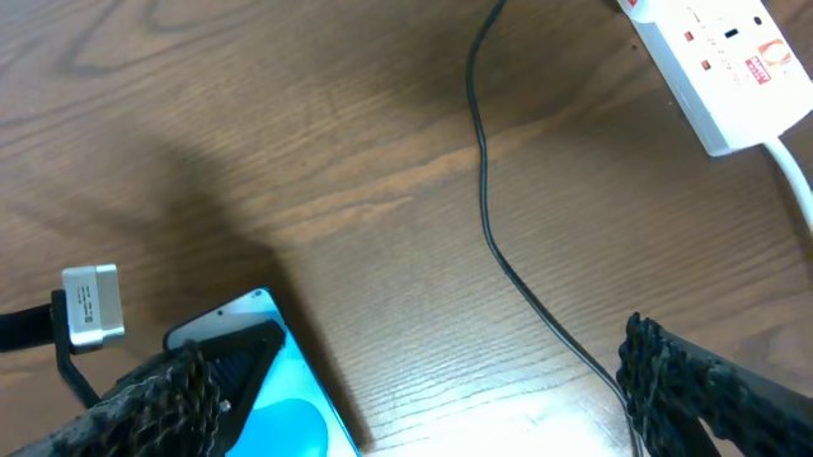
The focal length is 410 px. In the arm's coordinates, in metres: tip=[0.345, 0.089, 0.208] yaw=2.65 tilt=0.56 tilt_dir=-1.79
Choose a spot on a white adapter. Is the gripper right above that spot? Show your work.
White adapter: at (734, 75)
Where the gripper would land: (451, 305)
Gap right in the image ≈ 0.183 m
Gap up in the image ≈ 0.149 m
Image right, in the arm's axes = (cos(yaw), sin(yaw)) = (cos(2.65), sin(2.65)) = (-0.882, 0.472)
Image up, in the arm's axes = (-sin(yaw), cos(yaw)) = (-0.472, -0.882)
Move = gap right · image right + gap up · image up = 0.183 · (-0.882, 0.472) + 0.149 · (-0.472, -0.882) = (-0.232, -0.045) m
Goal = tip + move = (0.345, 0.089) + (-0.232, -0.045) = (0.113, 0.044) m
Length of the move = √((-0.232)² + (-0.045)²) = 0.236 m
Lined up (within 0.02 m)? 0.236 ≥ 0.02, so no
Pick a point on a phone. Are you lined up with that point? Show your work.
Phone: at (295, 427)
Where the gripper would land: (451, 305)
Gap right in the image ≈ -0.118 m
Gap up in the image ≈ -0.093 m
Image right, in the arm's axes = (cos(yaw), sin(yaw)) = (cos(2.65), sin(2.65)) = (-0.882, 0.472)
Image up, in the arm's axes = (-sin(yaw), cos(yaw)) = (-0.472, -0.882)
Move = gap right · image right + gap up · image up = -0.118 · (-0.882, 0.472) + (-0.093) · (-0.472, -0.882) = (0.148, 0.026) m
Goal = tip + move = (0.345, 0.089) + (0.148, 0.026) = (0.493, 0.115) m
Length of the move = √(0.148² + 0.026²) = 0.150 m
Lined up (within 0.02 m)? 0.150 ≥ 0.02, so no
